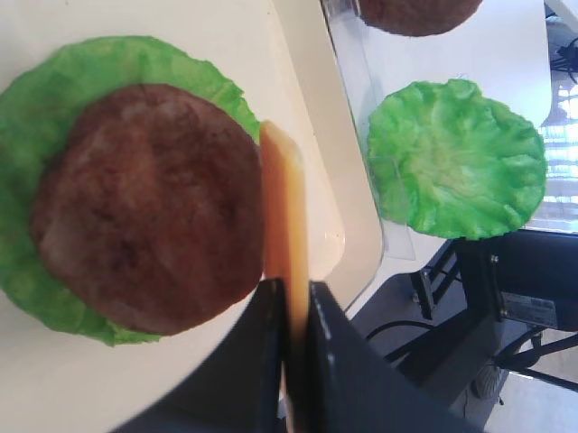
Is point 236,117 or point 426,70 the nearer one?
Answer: point 236,117
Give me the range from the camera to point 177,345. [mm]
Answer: approx. 210 millimeters
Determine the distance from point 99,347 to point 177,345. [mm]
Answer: approx. 36 millimeters
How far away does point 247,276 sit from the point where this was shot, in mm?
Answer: approx. 172 millimeters
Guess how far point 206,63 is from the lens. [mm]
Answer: approx. 178 millimeters
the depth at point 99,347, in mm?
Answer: approx. 186 millimeters
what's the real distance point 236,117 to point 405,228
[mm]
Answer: approx. 153 millimeters
